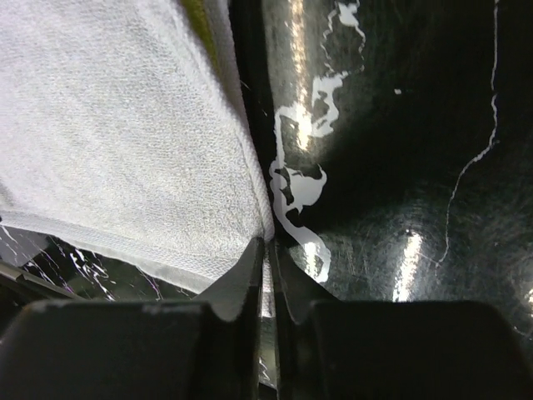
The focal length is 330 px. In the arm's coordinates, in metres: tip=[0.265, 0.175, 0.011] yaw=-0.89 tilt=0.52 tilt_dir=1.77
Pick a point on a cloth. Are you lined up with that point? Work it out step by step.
Cloth: at (128, 160)
Going straight down, the gripper lands at: (265, 246)
Error right in the image ≈ -0.069 m
Error up in the image ≈ 0.030 m
Image right, in the arm's axes = (cos(yaw), sin(yaw)) = (cos(-0.89), sin(-0.89)) = (0.629, -0.777)
Image up, in the arm's axes = (-sin(yaw), cos(yaw)) = (0.777, 0.629)
Move = error right × image right + error up × image up = -0.069 × (0.629, -0.777) + 0.030 × (0.777, 0.629) = (-0.020, 0.072) m
New position = tip + move = (0.265, 0.175) + (-0.020, 0.072) = (0.245, 0.247) m
Length of the move = √((-0.020)² + 0.072²) = 0.075 m
Lined up (within 0.02 m)? 0.075 ≥ 0.02, so no
